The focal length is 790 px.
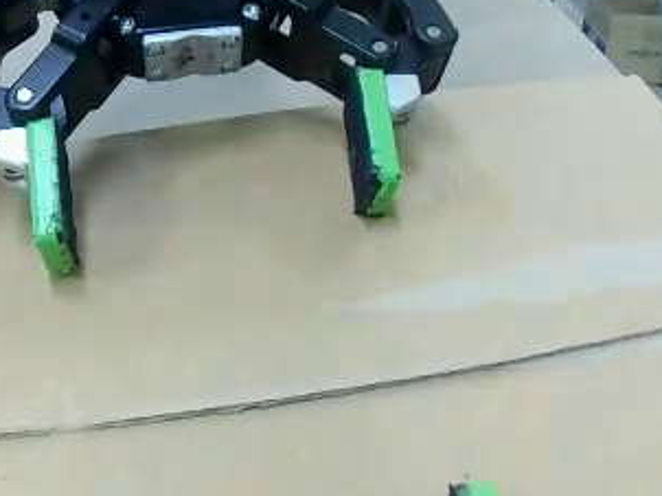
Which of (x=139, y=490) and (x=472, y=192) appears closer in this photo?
(x=139, y=490)

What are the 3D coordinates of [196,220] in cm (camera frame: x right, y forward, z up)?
(-3.9, 23.1, 0.8)

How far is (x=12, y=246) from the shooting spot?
0.728 feet

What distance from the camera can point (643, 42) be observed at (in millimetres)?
2031

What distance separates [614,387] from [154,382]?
0.344 feet

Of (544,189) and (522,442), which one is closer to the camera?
(522,442)

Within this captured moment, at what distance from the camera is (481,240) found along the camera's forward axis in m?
0.226

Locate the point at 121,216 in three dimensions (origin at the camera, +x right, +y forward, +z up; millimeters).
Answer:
(-62, 232, 10)

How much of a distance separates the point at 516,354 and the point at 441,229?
0.049 meters

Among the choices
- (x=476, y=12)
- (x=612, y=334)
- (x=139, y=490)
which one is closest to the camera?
(x=139, y=490)

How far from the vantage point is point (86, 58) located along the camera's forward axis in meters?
0.225

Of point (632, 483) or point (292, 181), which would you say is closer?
point (632, 483)

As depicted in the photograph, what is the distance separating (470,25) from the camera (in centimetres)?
55.2

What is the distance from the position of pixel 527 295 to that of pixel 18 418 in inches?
5.29

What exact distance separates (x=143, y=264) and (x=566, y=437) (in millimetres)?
122

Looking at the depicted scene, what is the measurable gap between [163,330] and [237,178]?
0.065 m

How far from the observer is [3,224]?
22.9 centimetres

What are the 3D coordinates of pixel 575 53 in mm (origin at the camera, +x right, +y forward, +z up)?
(171, 524, 133)

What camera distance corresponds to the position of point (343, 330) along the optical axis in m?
0.198

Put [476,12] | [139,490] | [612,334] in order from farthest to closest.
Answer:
[476,12]
[612,334]
[139,490]

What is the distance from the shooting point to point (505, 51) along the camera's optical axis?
0.525 m

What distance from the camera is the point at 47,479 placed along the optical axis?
0.497 feet

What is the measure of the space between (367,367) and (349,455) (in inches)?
1.23
